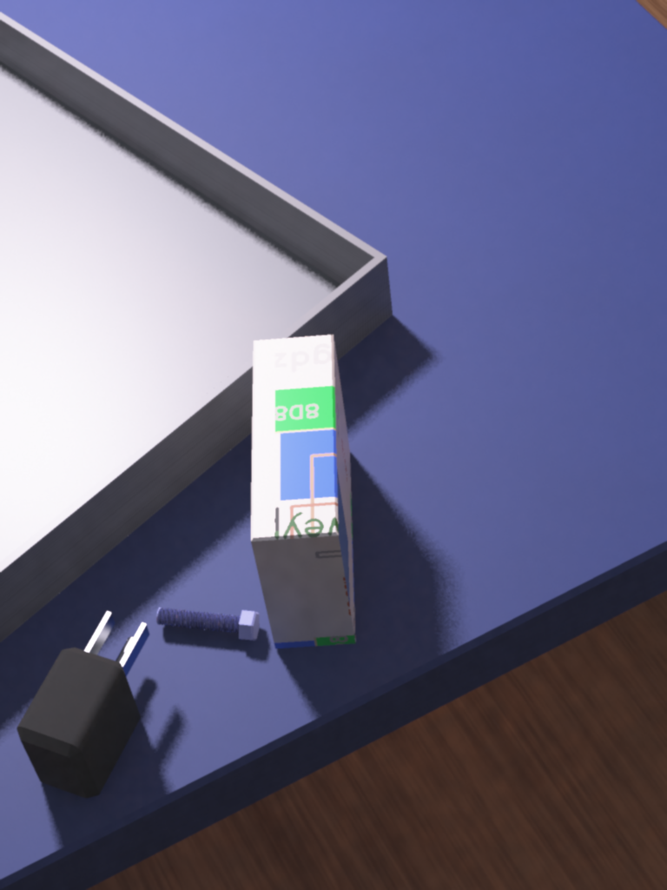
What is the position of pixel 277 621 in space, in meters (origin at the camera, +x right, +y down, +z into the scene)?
(-0.018, 0.056, 0.567)

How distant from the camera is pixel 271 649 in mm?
581

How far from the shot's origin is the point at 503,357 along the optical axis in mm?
650

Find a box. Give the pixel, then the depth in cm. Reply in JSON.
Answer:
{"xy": [302, 493], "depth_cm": 54.1}

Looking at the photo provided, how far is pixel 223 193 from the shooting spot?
700 millimetres

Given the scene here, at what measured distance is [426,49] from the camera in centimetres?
76.1

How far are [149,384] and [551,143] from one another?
196mm

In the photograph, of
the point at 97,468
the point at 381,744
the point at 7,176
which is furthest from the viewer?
the point at 381,744

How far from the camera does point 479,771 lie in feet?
4.195

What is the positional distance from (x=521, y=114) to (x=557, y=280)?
9.5 centimetres

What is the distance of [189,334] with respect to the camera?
667 mm

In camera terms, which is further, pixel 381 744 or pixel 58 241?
pixel 381 744

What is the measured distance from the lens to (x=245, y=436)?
2.091ft

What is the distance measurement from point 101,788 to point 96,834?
0.046ft

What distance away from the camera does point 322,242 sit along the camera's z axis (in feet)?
2.183

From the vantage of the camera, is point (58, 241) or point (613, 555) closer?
point (613, 555)

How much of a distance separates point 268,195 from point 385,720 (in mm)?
211

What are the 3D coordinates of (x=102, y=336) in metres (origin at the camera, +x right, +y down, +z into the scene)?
(-0.087, -0.041, 0.671)
